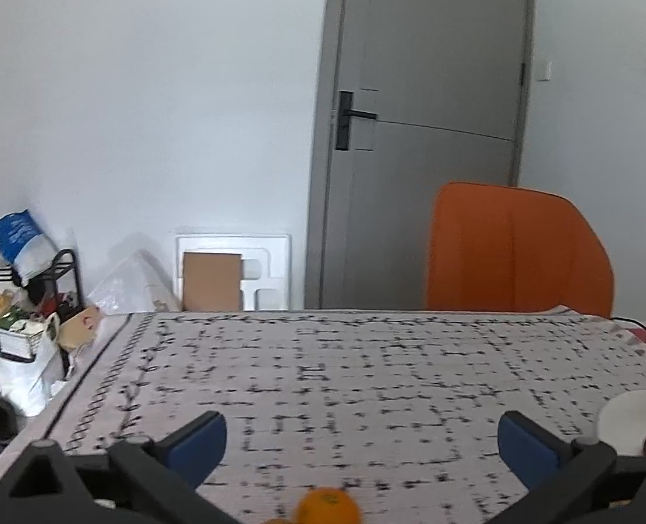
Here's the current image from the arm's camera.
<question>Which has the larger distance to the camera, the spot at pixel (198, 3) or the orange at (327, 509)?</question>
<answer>The spot at pixel (198, 3)</answer>
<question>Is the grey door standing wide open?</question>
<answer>No, it's closed.</answer>
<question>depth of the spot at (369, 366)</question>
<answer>16.4 inches</answer>
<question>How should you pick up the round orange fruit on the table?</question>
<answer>Grip its sides gently, without squeezing.</answer>
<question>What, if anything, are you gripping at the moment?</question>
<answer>You aren't gripping anything; your blue-padded fingers are apart with nothing held between them.</answer>
